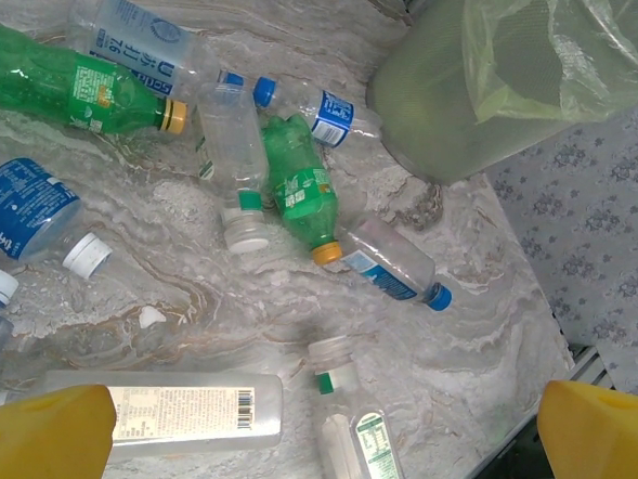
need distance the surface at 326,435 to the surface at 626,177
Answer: 58.8 centimetres
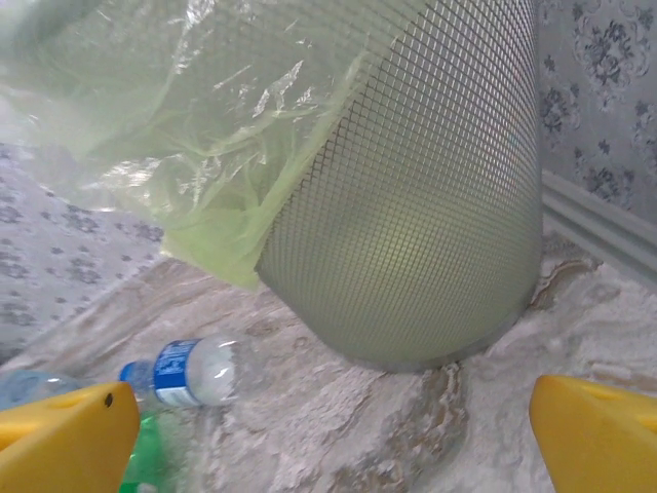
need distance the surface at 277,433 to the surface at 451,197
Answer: 23.3 centimetres
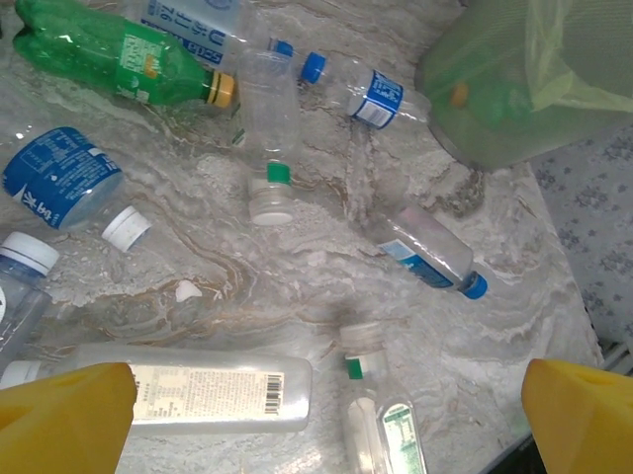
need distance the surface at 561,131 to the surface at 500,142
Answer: 6.9 centimetres
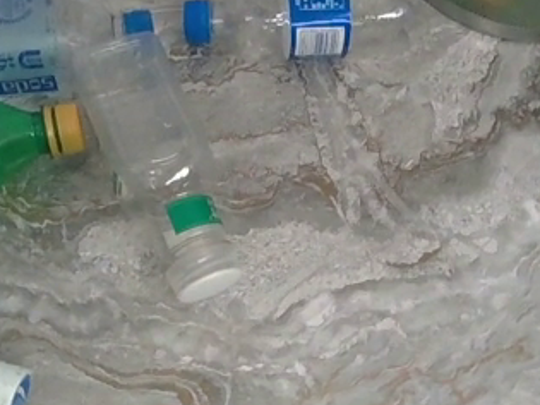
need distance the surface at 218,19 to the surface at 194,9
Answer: 2.9 centimetres
